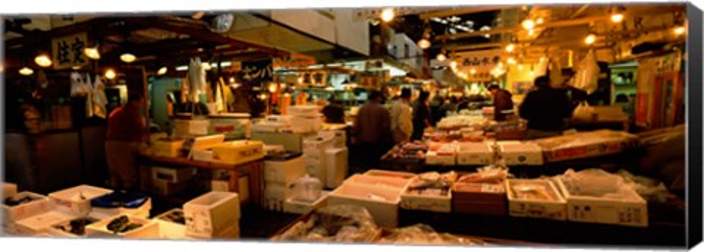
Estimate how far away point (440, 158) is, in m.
3.736
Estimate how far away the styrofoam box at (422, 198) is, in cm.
257.8
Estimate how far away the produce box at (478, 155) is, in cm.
370.7
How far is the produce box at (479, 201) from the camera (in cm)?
247.1
